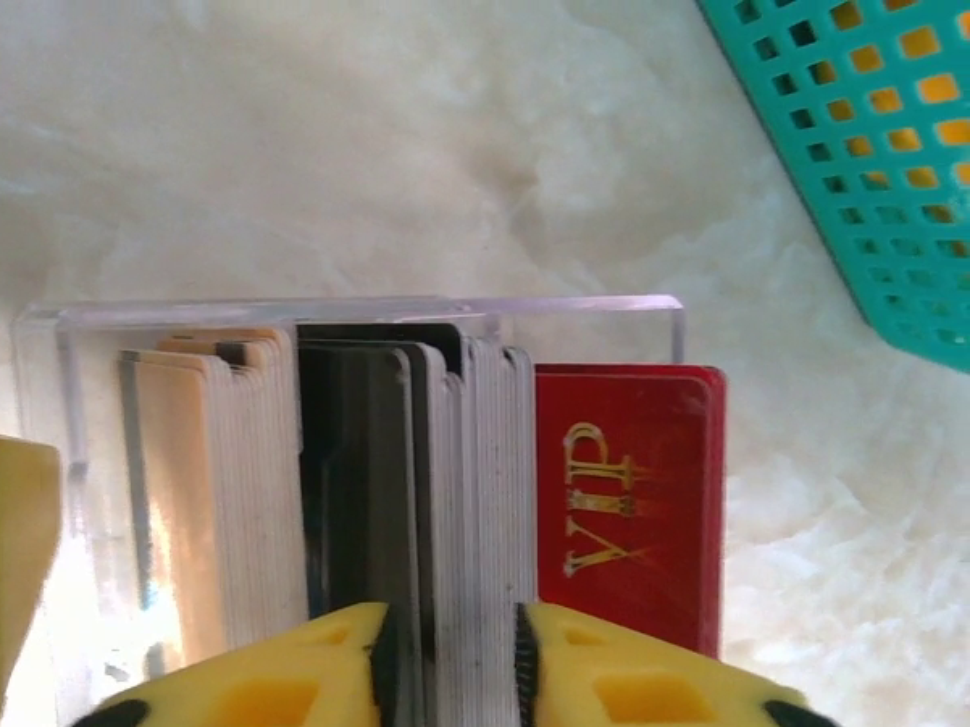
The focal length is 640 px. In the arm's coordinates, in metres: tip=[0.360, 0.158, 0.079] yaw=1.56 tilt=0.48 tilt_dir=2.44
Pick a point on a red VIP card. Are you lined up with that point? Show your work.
Red VIP card: at (631, 487)
Where the gripper would land: (456, 632)
Gap right in the picture ≈ 0.036 m
Gap up in the picture ≈ 0.016 m
Picture right, in the arm's axes = (cos(yaw), sin(yaw)) = (cos(1.56), sin(1.56)) = (0.011, 1.000)
Picture up, in the arm's axes = (-sin(yaw), cos(yaw)) = (-1.000, 0.011)
Move = gap right × picture right + gap up × picture up = 0.036 × (0.011, 1.000) + 0.016 × (-1.000, 0.011) = (-0.016, 0.036) m
Target = tip + move = (0.360, 0.158) + (-0.016, 0.036) = (0.344, 0.194) m
Distance to move = √((-0.016)² + 0.036²) = 0.039 m
Lined up (within 0.02 m)? 0.039 ≥ 0.02, so no
